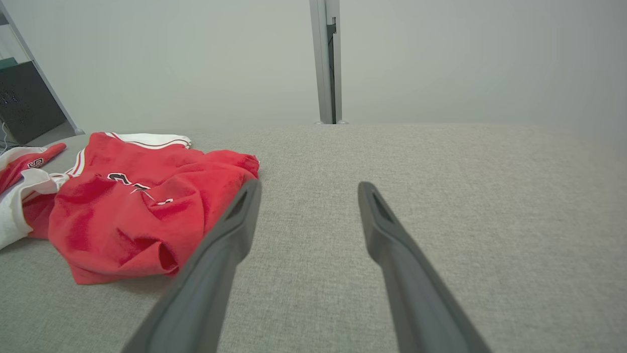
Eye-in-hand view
Input: Let me know the depth of the garment at (x=127, y=208).
Output: Estimated at 19.1 cm.
Input: quick q: the surface at (x=205, y=201) farther from cam than the surface at (x=359, y=344)? (yes/no)
Output: yes
Input: Of the surface at (x=519, y=319) and the surface at (x=264, y=221), which has the smaller depth?
Output: The surface at (x=519, y=319) is closer to the camera.
